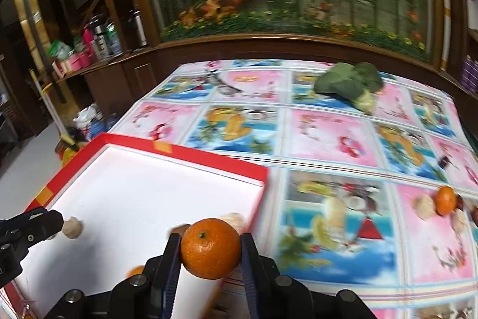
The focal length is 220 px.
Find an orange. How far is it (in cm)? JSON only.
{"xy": [211, 248], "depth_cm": 9.6}
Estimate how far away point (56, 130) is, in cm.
237.3
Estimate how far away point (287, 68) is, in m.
0.400
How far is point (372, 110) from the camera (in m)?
0.270
